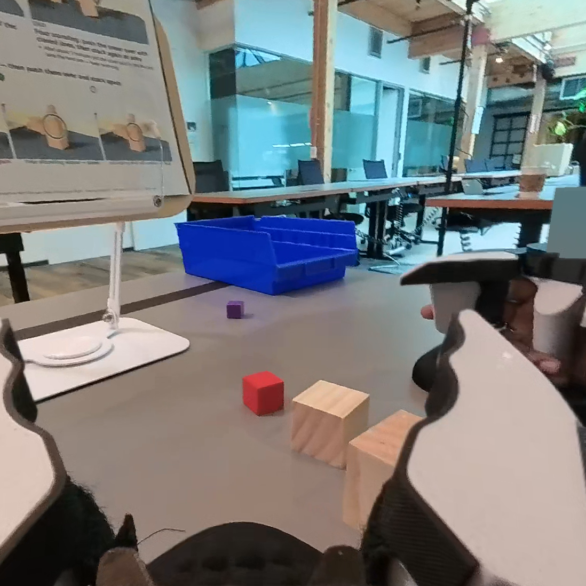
### What distance separates point 315,113 from the camera?
4989 mm

### What's the distance from my viewpoint to point 145,405?
345 mm

### dist point 485,479 to point 145,405?
322 mm

